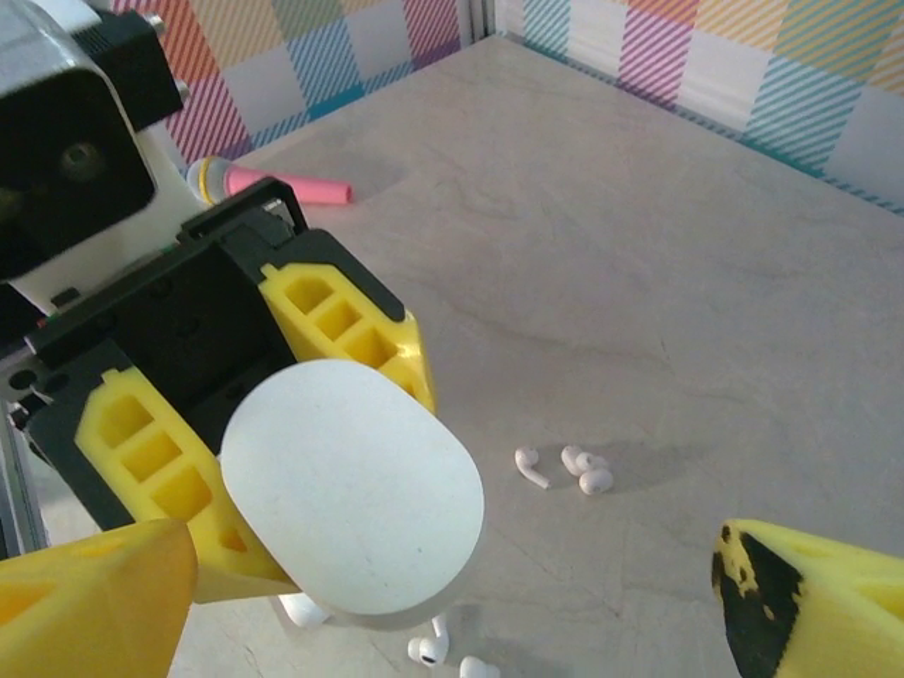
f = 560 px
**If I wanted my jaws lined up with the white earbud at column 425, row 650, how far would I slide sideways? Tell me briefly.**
Around 13 mm left.

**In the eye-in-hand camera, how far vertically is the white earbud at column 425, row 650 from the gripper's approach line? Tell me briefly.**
Looks like 223 mm down.

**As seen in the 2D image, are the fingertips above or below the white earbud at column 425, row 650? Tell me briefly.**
The fingertips appear above the white earbud at column 425, row 650 in the 2D image.

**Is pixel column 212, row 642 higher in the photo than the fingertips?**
Nope.

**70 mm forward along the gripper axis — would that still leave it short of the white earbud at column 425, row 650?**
yep

